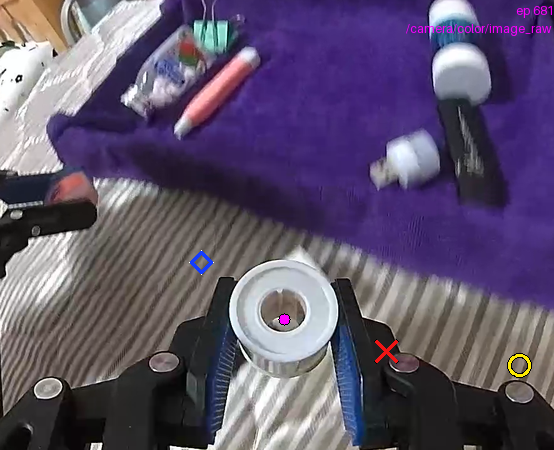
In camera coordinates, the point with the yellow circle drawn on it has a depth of 141 millimeters.
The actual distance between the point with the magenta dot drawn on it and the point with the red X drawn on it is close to 31 millimeters.
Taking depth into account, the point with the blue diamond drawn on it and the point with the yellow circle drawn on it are 175 millimeters apart.
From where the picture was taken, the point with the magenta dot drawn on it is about 104 millimeters away.
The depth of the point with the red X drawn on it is 83 millimeters.
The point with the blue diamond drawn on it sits 217 millimeters from the camera.
